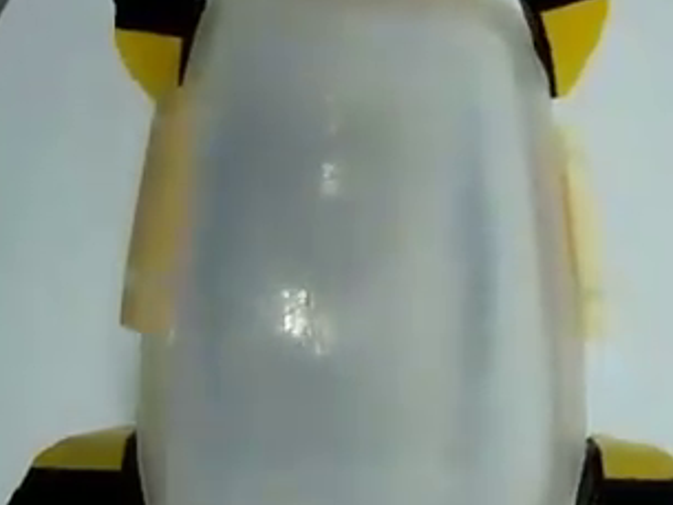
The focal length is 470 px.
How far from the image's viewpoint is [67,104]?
0.185m

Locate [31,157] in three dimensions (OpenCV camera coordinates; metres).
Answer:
(-0.139, -0.042, 0.177)

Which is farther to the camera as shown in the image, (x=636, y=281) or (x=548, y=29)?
(x=636, y=281)

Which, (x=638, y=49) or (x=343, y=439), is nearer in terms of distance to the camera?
(x=343, y=439)

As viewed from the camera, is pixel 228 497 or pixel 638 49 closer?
pixel 228 497

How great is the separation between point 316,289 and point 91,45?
17.7 cm

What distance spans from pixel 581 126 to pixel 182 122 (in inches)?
7.46

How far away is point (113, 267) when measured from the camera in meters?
0.169

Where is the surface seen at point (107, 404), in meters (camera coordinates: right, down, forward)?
(-0.087, 0.058, 0.155)

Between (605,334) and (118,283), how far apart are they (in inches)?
8.10

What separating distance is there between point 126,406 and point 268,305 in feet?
0.265

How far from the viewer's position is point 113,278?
0.168 meters

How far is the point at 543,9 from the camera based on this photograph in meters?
0.096

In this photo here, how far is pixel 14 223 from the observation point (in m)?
0.168

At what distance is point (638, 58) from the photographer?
23.1 centimetres

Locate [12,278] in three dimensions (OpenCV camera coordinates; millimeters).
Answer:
(-136, 12, 162)

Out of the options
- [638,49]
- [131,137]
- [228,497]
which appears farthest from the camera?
[638,49]

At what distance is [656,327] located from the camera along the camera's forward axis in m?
0.184

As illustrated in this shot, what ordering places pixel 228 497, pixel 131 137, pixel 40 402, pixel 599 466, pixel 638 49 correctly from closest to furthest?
1. pixel 599 466
2. pixel 228 497
3. pixel 40 402
4. pixel 131 137
5. pixel 638 49

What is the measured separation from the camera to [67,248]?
169 mm

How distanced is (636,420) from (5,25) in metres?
0.387

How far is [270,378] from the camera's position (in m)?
0.119

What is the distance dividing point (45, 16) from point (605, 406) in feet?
1.124
